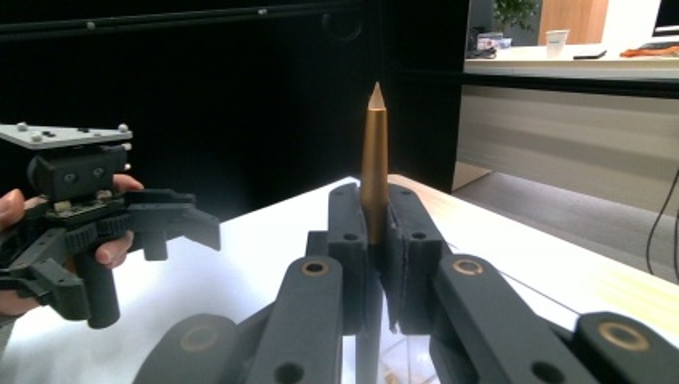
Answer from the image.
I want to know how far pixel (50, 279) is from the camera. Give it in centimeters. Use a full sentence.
Along the camera's viewing axis, pixel (50, 279) is 18.5 cm out.
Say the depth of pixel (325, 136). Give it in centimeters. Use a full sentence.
Measured from the camera, pixel (325, 136) is 151.1 cm away.
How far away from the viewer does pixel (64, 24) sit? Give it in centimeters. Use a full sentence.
By my estimate, pixel (64, 24) is 96.3 cm from the camera.
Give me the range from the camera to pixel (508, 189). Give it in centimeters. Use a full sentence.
The camera sees pixel (508, 189) at a depth of 196.5 cm.
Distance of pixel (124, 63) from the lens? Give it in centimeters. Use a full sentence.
The camera sees pixel (124, 63) at a depth of 106.4 cm.
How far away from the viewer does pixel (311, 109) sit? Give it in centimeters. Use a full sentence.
The camera sees pixel (311, 109) at a depth of 143.6 cm.
